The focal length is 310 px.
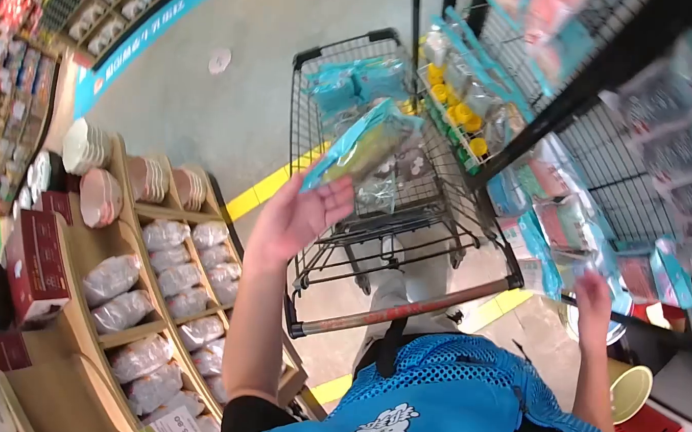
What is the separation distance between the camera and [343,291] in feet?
4.807

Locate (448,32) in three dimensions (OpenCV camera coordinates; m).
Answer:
(0.279, -0.532, 0.756)

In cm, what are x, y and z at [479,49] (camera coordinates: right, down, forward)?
(35.4, -46.2, 71.6)

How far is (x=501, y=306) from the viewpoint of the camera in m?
1.304

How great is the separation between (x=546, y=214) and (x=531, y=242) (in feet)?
0.514

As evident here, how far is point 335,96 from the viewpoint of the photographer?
2.989ft

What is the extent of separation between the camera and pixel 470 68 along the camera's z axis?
2.401 ft

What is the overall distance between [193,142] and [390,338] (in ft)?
6.174

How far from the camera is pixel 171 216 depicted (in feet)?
3.678

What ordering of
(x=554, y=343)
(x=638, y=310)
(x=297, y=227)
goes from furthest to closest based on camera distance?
(x=554, y=343) > (x=638, y=310) > (x=297, y=227)

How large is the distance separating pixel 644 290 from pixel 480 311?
91.2cm

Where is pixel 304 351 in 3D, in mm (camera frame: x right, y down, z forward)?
(-228, 671, 1452)

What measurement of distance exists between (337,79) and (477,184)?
74.7 cm

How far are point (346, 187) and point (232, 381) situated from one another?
0.300 metres

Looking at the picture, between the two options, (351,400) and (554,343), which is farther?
(554,343)

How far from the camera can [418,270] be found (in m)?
1.378

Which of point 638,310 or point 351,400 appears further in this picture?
point 638,310

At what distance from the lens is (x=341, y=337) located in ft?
4.693

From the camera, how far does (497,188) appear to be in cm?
103.5

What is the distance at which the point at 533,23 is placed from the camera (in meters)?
0.296

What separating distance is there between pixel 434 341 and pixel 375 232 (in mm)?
402

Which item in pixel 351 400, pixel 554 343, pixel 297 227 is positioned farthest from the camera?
pixel 554 343
